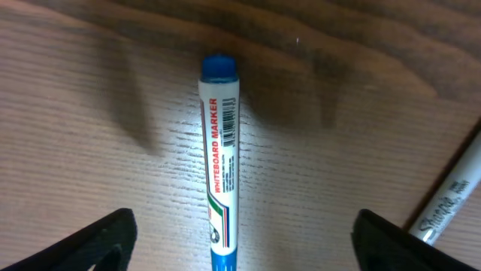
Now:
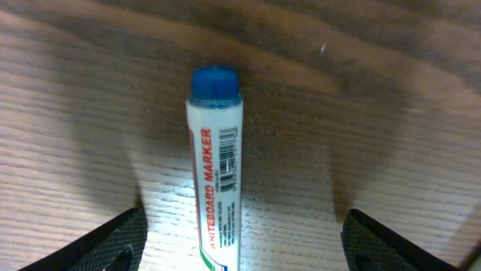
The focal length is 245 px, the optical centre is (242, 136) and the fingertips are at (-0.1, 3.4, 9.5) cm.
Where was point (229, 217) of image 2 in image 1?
[230, 167]
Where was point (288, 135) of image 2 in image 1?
[274, 106]
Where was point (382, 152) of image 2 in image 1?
[347, 120]
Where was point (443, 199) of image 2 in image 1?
[395, 157]
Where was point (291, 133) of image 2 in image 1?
[275, 105]
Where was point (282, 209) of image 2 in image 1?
[271, 166]
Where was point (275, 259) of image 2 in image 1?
[267, 207]
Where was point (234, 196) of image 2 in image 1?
[233, 151]
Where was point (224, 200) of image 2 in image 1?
[226, 153]
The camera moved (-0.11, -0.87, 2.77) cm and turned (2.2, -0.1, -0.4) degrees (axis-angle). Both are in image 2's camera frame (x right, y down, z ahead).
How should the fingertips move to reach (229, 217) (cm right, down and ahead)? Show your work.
Same point in image 1: (230, 167)
Lens distortion: small
Corrected for the turn = (230, 167) rotated by (-2.2, 0.1, 0.4) degrees = (230, 177)
Parallax in y = 177 − 217 = -40 px
Pixels from centre = 177 − 136 = 41 px
Depth = (focal length × move down − pixels from centre × move ahead) / parallax = (245 × (-0.87) − 41 × 2.77) / (-40) = (-213.15 − 113.57) / (-40) = -326.72 / (-40) = 8.2 cm
Right of the camera = (x − centre x) × depth / focal length = (229 − 242) × 8.2 / 245 = -0.4 cm
Down from the camera = (y − centre y) × depth / focal length = (217 − 136) × 8.2 / 245 = 2.7 cm
From the fingertips = (right, down, depth) − fingertips = (-0.4, 2.7, 8.2) − (-0.1, 3.4, 9.5) = (-0.3, -0.7, -1.3) cm
Between the fingers? maybe
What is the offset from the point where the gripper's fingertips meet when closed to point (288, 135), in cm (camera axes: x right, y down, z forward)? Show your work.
Same point in image 1: (274, 106)
Lens distortion: small
Corrected for the turn = (274, 106) rotated by (-2.2, 0.1, 0.4) degrees = (274, 116)
Parallax in y = 116 − 135 = -19 px
Pixels from centre = 116 − 136 = -20 px
Depth = (focal length × move down − pixels from centre × move ahead) / parallax = (245 × (-0.87) − (-20) × 2.77) / (-19) = (-213.15 − (-55.4)) / (-19) = -157.75 / (-19) = 8.3 cm
Right of the camera = (x − centre x) × depth / focal length = (288 − 242) × 8.3 / 245 = 1.6 cm
Down from the camera = (y − centre y) × depth / focal length = (135 − 136) × 8.3 / 245 = 0.0 cm
From the fingertips = (right, down, depth) − fingertips = (1.6, 0.0, 8.3) − (-0.1, 3.4, 9.5) = (1.7, -3.4, -1.2) cm
Between the fingers? no
